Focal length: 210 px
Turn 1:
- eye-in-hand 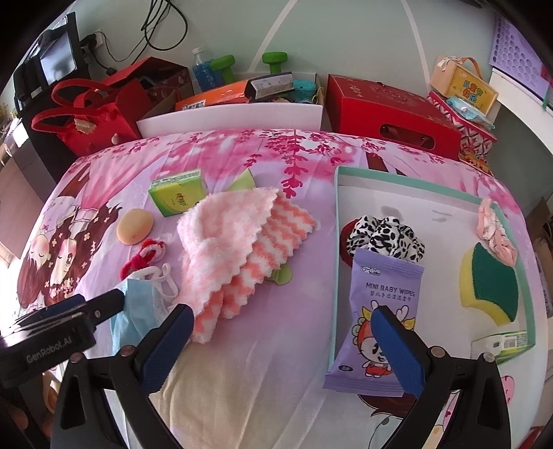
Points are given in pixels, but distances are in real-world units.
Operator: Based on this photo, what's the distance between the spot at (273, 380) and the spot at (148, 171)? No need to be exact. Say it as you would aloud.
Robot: Thirty-four centimetres
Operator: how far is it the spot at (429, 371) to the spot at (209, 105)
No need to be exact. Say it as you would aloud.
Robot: Forty-eight centimetres
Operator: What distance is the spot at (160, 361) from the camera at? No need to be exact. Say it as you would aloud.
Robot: Seven centimetres
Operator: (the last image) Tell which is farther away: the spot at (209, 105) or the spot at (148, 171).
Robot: The spot at (209, 105)
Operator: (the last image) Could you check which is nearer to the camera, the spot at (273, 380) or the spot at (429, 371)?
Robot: The spot at (429, 371)
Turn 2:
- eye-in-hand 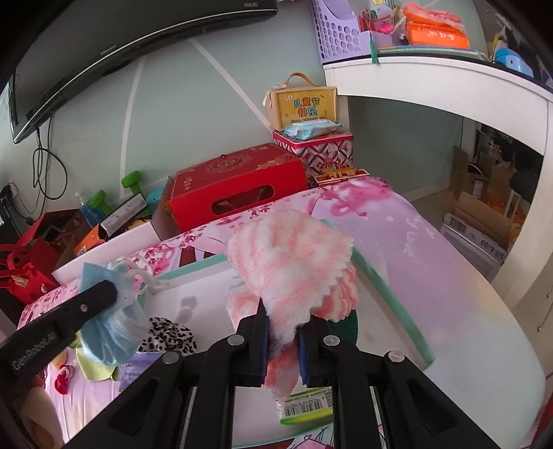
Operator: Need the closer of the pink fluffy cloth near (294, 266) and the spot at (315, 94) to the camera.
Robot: The pink fluffy cloth near (294, 266)
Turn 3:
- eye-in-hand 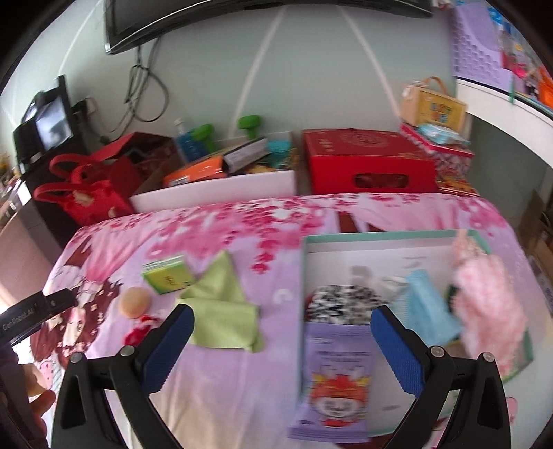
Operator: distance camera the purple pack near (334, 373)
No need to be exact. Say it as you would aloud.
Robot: Fourteen centimetres
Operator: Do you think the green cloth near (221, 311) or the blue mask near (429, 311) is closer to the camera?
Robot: The blue mask
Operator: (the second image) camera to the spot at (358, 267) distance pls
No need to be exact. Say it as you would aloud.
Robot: Twenty-four centimetres
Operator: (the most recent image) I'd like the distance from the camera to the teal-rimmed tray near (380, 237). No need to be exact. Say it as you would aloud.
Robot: Twenty-seven centimetres
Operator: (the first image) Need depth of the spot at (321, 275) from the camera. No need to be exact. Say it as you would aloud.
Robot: Nineteen centimetres
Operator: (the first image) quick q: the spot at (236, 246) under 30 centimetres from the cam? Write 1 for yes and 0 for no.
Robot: 1
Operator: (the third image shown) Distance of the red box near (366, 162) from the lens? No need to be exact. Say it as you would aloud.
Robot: Forty-two centimetres
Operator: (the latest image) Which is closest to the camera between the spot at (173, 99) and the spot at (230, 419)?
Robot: The spot at (230, 419)
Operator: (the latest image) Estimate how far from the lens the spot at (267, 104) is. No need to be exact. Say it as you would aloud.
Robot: Fifty-six centimetres
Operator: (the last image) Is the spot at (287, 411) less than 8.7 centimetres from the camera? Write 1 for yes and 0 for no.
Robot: 0
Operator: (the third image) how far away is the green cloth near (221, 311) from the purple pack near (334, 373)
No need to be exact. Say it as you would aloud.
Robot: Fourteen centimetres
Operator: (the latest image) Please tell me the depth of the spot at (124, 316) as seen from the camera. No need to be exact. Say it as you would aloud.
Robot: Twenty-three centimetres
